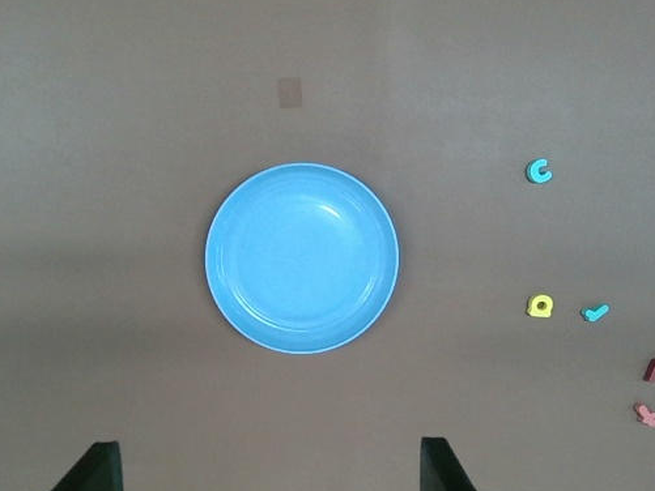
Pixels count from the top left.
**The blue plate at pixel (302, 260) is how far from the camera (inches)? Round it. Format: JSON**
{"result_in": 21}

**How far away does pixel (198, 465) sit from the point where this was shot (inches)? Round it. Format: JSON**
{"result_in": 22}

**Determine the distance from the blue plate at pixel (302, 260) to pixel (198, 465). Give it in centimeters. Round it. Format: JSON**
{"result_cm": 27}

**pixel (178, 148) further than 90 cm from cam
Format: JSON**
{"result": false}

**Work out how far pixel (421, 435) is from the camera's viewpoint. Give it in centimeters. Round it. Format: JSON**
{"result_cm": 58}

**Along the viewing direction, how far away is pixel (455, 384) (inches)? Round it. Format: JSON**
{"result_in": 23}

